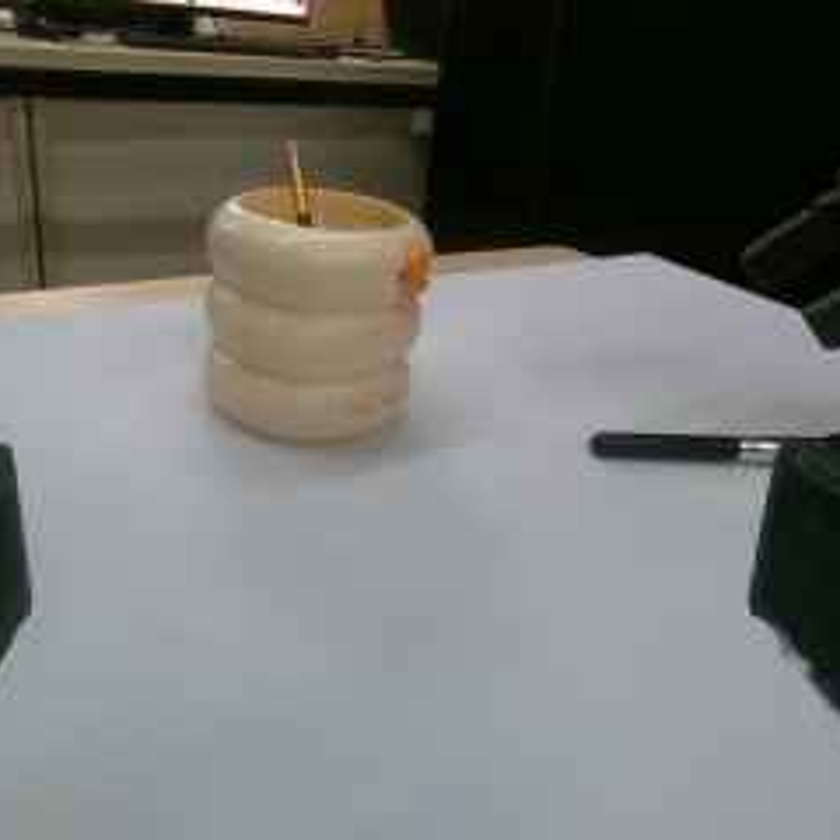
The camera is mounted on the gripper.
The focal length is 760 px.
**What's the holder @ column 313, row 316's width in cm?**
roughly 9.6 centimetres

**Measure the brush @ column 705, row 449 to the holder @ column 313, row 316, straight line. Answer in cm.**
roughly 20.6 centimetres

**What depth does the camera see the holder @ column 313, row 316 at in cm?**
roughly 32.1 centimetres

